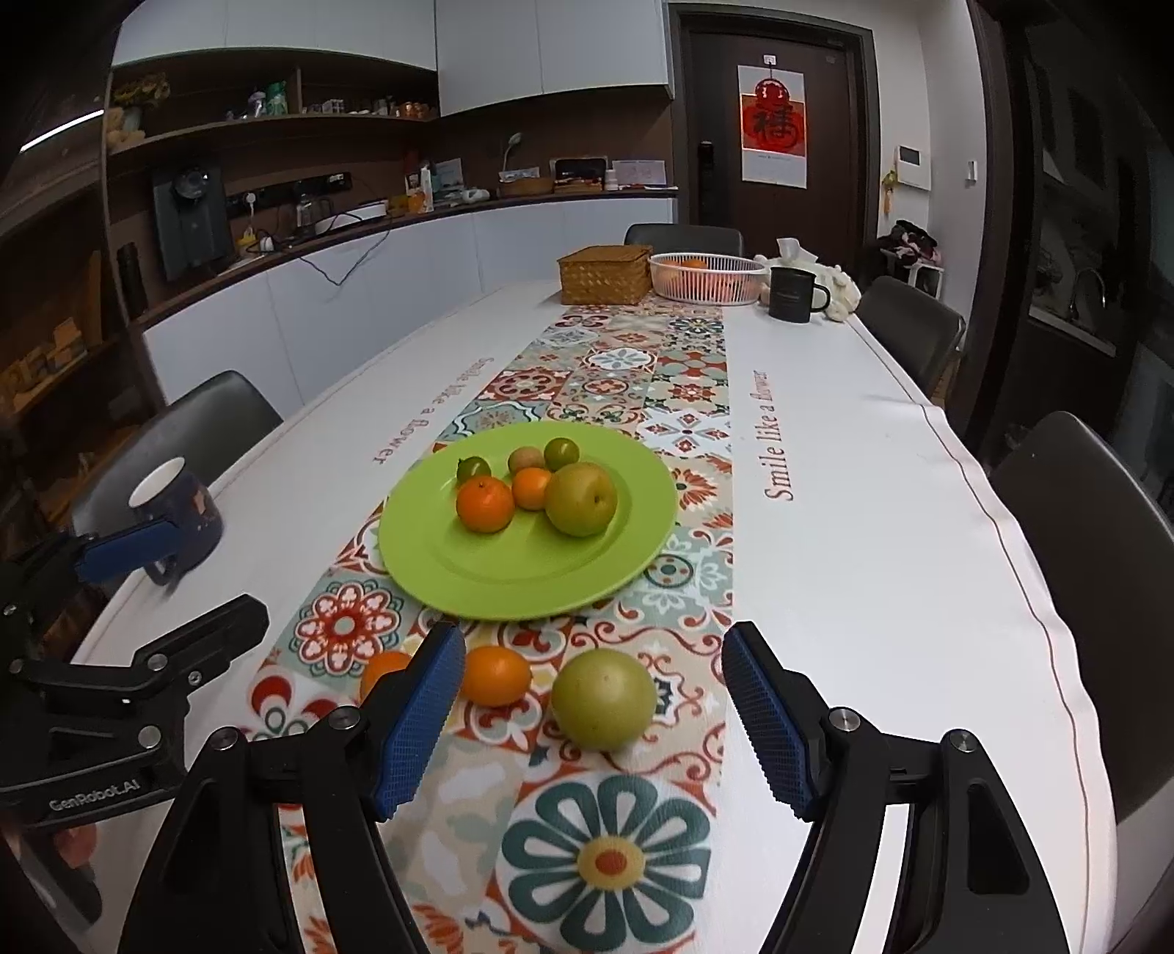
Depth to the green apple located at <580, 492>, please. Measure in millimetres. About 283 mm.
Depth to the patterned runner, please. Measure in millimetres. About 160 mm.
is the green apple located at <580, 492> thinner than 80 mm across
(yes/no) yes
